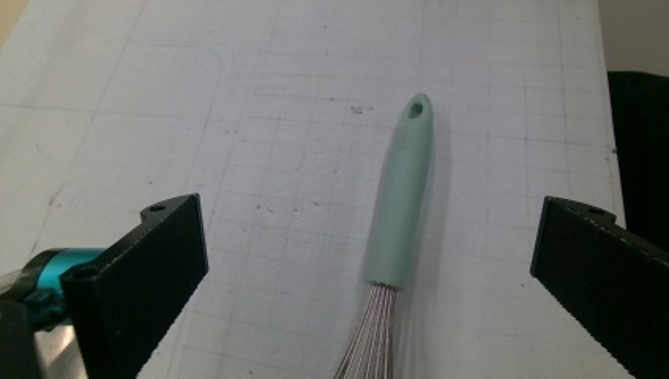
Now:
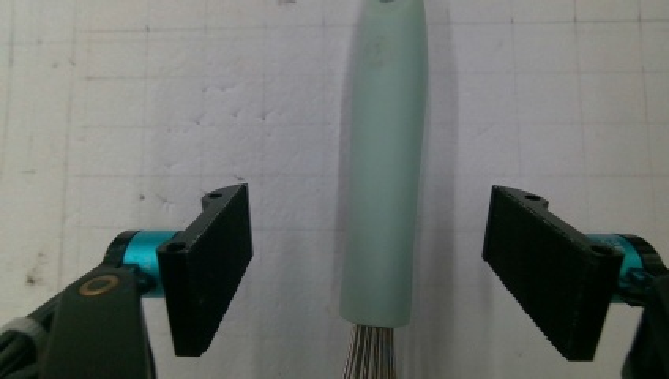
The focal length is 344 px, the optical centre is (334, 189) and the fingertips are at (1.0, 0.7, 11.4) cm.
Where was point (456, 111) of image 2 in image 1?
[449, 181]
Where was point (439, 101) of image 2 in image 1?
[439, 174]
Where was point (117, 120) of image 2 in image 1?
[253, 164]
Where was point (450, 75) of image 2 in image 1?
[447, 160]
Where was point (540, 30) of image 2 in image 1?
[504, 142]
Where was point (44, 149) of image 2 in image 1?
[211, 174]
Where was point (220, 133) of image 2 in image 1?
[309, 177]
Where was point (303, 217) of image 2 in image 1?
[350, 230]
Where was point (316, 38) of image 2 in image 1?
[372, 133]
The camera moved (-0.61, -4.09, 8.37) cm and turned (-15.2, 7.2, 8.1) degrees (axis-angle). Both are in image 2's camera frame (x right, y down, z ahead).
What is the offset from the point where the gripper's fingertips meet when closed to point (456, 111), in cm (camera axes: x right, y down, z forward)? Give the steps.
Same point in image 1: (449, 181)
Lens distortion: small
Without the rotation = (449, 181) rotated by (15.2, -7.2, -8.1) degrees = (398, 75)
Parallax in x = 398 - 456 = -58 px
Pixels from centre = 398 - 334 = 64 px
Depth = (focal length * move right - pixels from centre * move ahead) / parallax = (344 * (-0.61) - 64 * 8.37) / (-58) = (-209.84 - 535.68) / (-58) = -745.52 / (-58) = 12.9 cm
Right of the camera = (x - centre x) * depth / focal length = (456 - 334) * 12.9 / 344 = 4.6 cm
Down from the camera = (y - centre y) * depth / focal length = (111 - 189) * 12.9 / 344 = -2.9 cm
From the fingertips = (right, down, depth) - fingertips = (4.6, -2.9, 12.9) - (1.0, 0.7, 11.4) = (3.6, -3.6, 1.5) cm
Would closing now pinch that exact spot? no
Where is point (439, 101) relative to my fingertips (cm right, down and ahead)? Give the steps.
Same point in image 1: (439, 174)
Lens distortion: small
Without the rotation = (439, 174) rotated by (15.2, -7.2, -8.1) degrees = (388, 69)
Parallax in x = 388 - 439 = -51 px
Pixels from centre = 388 - 334 = 54 px
Depth = (focal length * move right - pixels from centre * move ahead) / parallax = (344 * (-0.61) - 54 * 8.37) / (-51) = (-209.84 - 451.98) / (-51) = -661.82 / (-51) = 13.0 cm
Right of the camera = (x - centre x) * depth / focal length = (439 - 334) * 13.0 / 344 = 4.0 cm
Down from the camera = (y - centre y) * depth / focal length = (101 - 189) * 13.0 / 344 = -3.3 cm
From the fingertips = (right, down, depth) - fingertips = (4.0, -3.3, 13.0) - (1.0, 0.7, 11.4) = (3.0, -4.0, 1.6) cm
Would closing now pinch that exact spot? no
